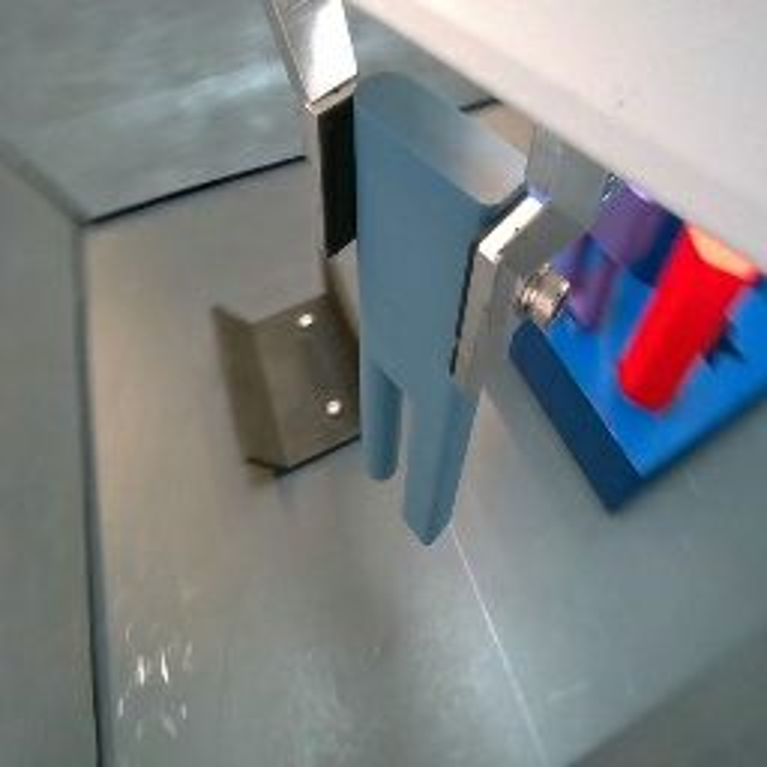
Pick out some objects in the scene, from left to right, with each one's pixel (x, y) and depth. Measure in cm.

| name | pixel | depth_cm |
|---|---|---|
| dark metal bracket | [292, 373] | 40.2 |
| blue board | [570, 370] | 34.8 |
| purple block | [633, 232] | 29.5 |
| red block | [687, 316] | 27.7 |

